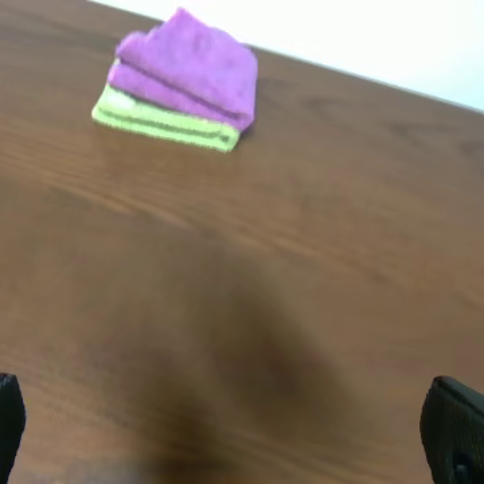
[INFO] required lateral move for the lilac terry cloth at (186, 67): left
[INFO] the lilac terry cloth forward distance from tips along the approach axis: 38.9 cm
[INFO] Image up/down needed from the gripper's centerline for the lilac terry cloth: up
